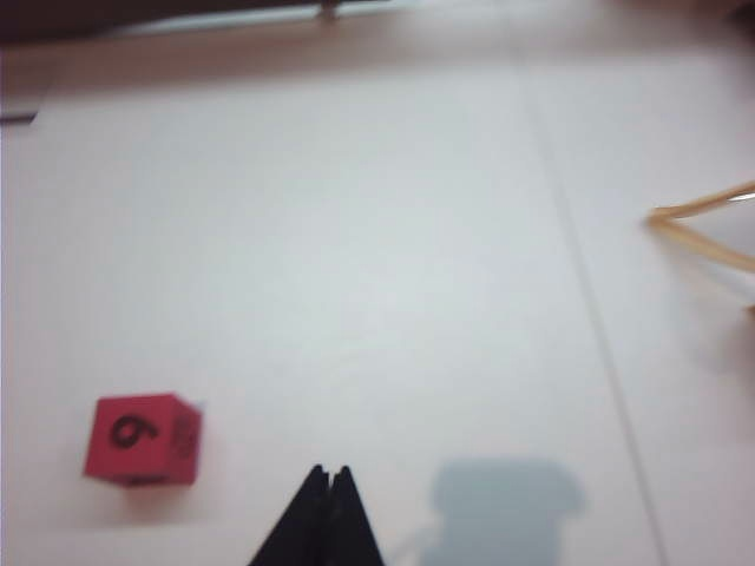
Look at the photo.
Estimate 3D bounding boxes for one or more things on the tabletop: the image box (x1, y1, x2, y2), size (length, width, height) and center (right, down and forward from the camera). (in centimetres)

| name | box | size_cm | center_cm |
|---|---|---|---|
| red cube | [85, 394, 202, 486] | [5.5, 5.1, 5.1] | [-15.0, 10.9, 36.1] |

